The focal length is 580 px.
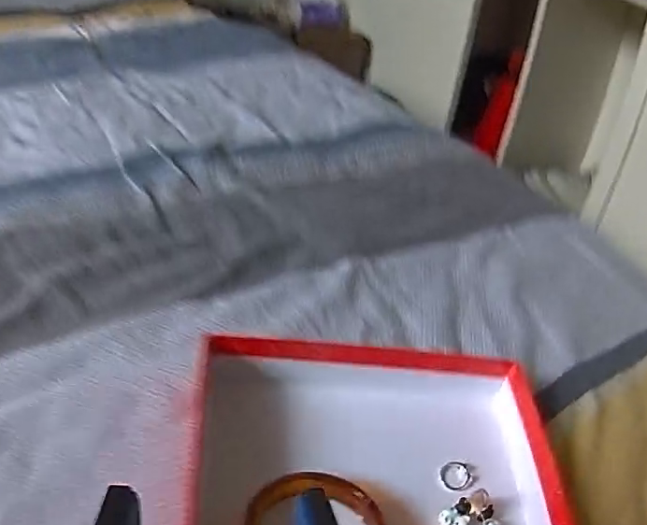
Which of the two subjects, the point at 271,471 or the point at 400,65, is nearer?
the point at 271,471

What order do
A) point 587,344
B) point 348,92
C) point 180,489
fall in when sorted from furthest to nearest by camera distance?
point 348,92 → point 587,344 → point 180,489

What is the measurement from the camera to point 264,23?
173.9 centimetres

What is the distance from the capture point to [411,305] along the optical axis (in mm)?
457

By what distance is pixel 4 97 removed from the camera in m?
0.714

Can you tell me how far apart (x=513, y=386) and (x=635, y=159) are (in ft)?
3.521

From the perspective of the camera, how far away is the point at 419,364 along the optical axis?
0.359 meters

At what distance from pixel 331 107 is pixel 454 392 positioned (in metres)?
0.553

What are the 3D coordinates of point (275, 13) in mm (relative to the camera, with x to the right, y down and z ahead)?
(-131, -857, 1848)

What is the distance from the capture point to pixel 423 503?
310 millimetres

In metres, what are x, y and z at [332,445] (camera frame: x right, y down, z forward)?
(0.007, 0.107, 0.330)

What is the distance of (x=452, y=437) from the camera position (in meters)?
0.353

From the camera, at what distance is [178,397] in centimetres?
33.6

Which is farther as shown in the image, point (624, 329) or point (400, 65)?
point (400, 65)

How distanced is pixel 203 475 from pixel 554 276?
1.323 feet

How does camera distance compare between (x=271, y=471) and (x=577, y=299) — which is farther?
(x=577, y=299)

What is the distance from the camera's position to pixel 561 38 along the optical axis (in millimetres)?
1454

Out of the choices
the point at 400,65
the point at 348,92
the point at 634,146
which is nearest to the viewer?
the point at 348,92

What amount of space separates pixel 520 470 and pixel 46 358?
315 millimetres

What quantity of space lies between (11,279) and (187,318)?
0.145 metres

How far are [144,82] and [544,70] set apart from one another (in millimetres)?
1144

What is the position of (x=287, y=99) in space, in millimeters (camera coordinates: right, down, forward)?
(-47, -244, 840)

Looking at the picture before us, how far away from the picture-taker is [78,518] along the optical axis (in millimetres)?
255
